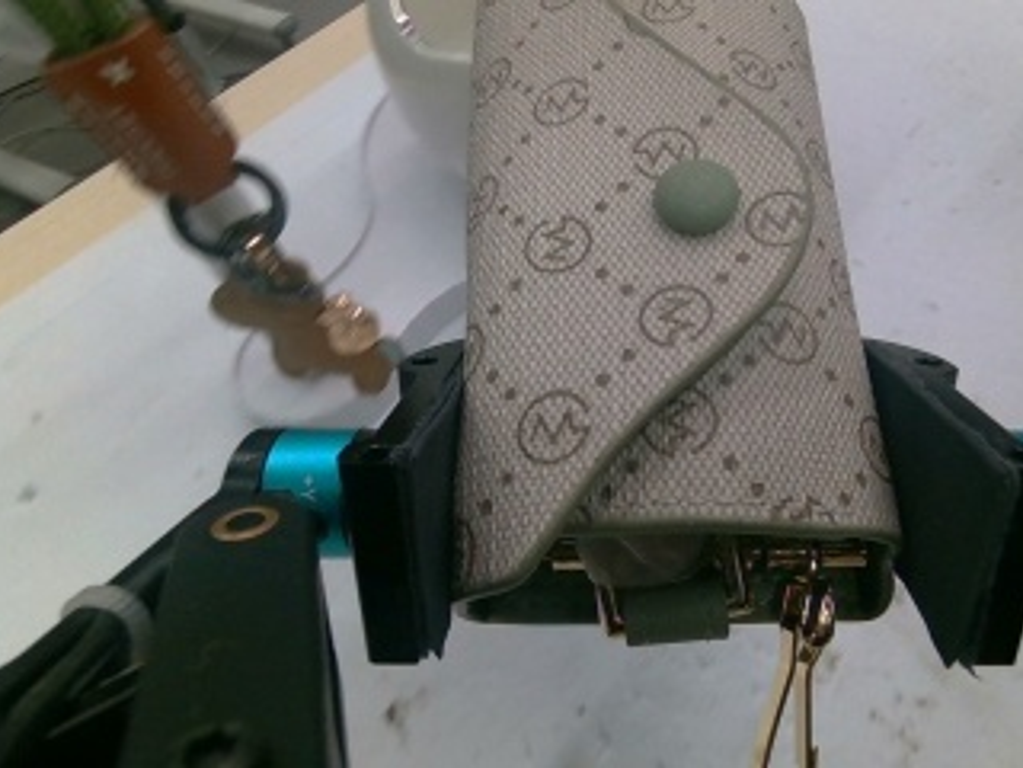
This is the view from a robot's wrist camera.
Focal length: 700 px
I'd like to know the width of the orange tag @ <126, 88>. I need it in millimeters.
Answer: For the orange tag @ <126, 88>, the width is 24 mm.
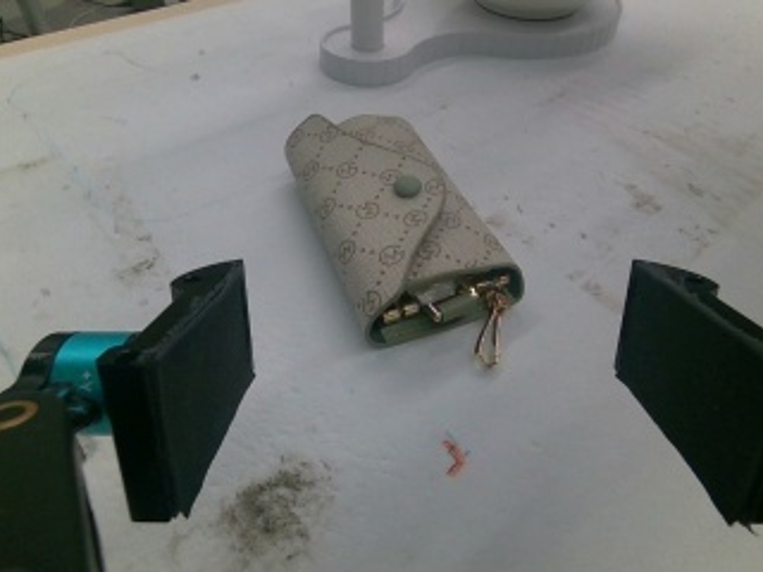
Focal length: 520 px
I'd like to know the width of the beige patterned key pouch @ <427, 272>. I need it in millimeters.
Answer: For the beige patterned key pouch @ <427, 272>, the width is 57 mm.
